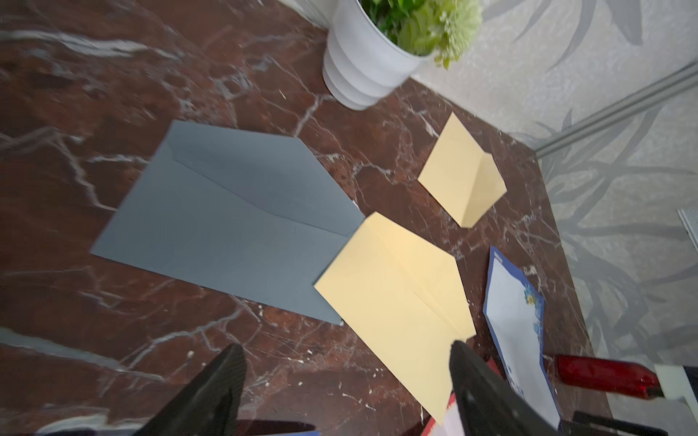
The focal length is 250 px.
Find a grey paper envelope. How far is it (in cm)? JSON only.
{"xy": [236, 217], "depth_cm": 24.2}
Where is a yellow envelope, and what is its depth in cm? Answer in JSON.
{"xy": [391, 285], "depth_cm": 31.3}
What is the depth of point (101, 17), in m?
0.234
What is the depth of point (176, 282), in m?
0.204
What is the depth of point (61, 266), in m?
0.174
